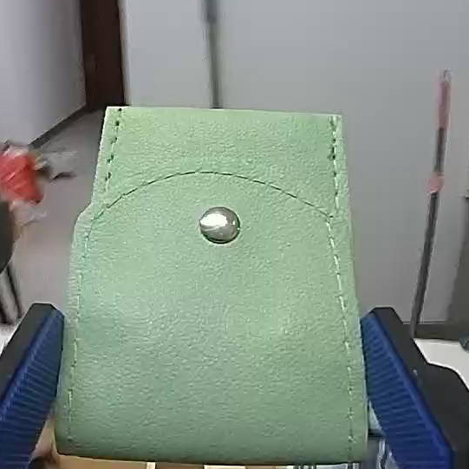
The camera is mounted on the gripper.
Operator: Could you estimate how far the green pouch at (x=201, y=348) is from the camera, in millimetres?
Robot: It's 114mm away.
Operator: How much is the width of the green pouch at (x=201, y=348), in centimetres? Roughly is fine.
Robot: Maybe 7cm.
